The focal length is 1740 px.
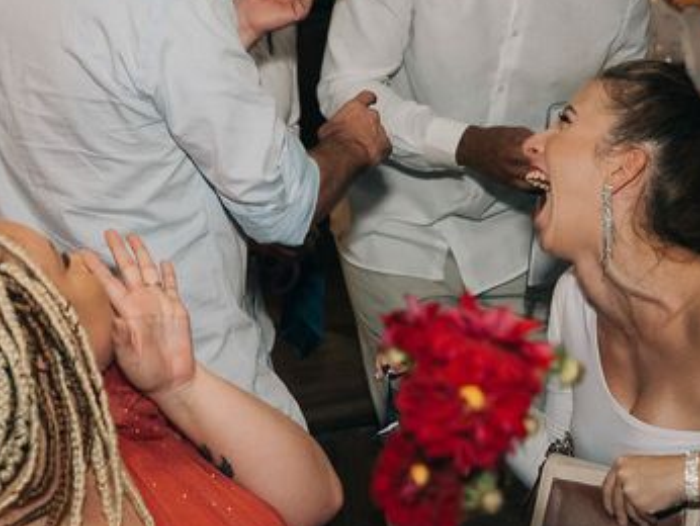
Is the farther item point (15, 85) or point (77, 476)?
point (15, 85)

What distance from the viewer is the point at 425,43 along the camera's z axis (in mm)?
3407

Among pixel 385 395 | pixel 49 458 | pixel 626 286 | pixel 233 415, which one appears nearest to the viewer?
pixel 49 458

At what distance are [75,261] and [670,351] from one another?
83 cm

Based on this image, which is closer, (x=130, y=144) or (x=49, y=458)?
(x=49, y=458)

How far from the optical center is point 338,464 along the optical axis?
3.01 metres

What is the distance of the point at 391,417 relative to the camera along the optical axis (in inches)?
103

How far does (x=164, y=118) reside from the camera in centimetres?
237

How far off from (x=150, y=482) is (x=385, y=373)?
0.58m

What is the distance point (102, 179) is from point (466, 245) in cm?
117

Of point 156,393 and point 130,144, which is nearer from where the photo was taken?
point 156,393

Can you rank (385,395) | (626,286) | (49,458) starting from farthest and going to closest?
(385,395) > (626,286) > (49,458)

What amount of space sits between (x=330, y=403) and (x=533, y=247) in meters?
0.59

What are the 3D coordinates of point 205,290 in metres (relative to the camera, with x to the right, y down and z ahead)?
(-0.21, 0.04, 2.53)

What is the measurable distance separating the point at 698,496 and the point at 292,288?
117 cm

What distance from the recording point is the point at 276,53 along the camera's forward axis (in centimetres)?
326

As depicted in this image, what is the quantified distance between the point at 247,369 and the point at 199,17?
56 centimetres

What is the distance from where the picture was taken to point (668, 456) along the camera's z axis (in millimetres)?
2138

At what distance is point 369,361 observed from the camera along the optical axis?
3.52 metres

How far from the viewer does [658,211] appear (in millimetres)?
2276

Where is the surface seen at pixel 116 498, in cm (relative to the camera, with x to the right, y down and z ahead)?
(-22, 22, 166)

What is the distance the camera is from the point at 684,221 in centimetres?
228

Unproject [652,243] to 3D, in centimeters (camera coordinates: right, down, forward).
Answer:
(40, -3, 227)
